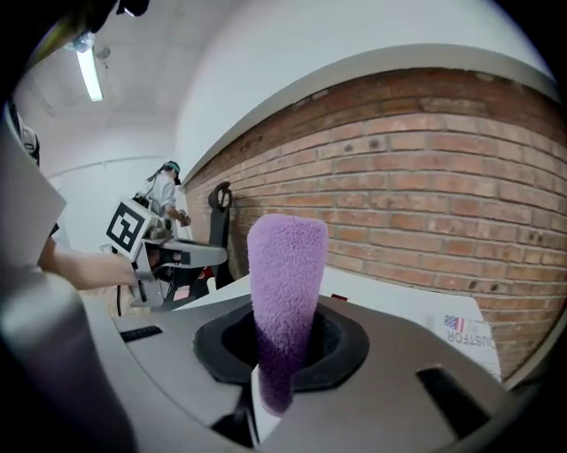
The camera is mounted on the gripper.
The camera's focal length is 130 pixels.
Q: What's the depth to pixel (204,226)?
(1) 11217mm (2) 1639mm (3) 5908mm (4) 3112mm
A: (2)
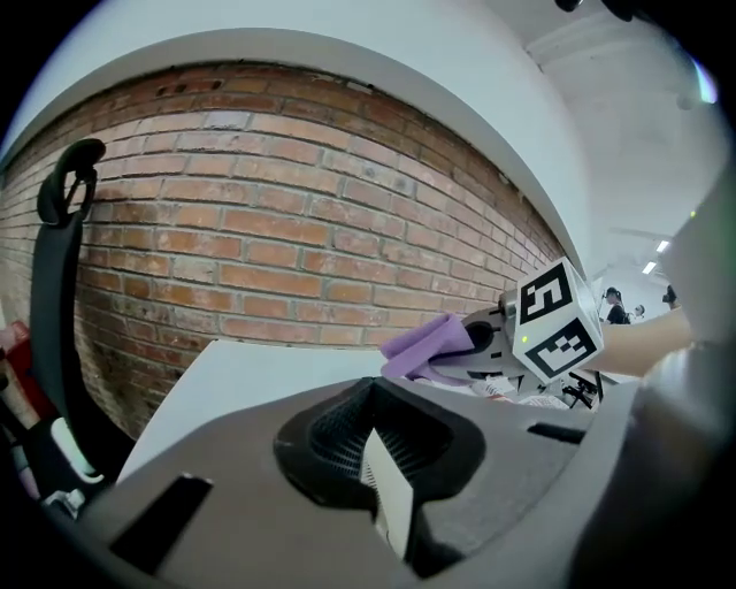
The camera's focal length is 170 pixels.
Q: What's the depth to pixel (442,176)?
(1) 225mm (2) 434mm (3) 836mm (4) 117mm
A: (2)
